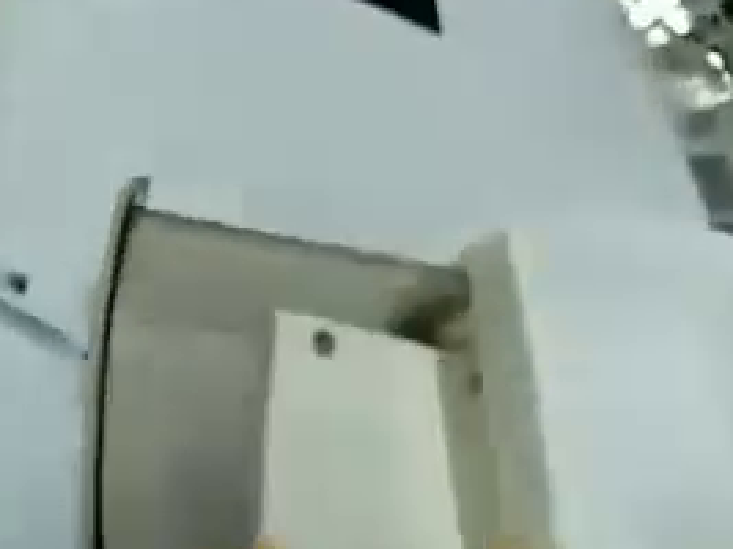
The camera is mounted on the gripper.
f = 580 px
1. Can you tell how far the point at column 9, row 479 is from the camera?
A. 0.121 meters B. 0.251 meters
B
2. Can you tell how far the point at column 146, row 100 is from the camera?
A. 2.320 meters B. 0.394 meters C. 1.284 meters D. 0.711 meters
B
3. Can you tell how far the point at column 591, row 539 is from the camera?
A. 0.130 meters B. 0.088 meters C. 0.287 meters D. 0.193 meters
A
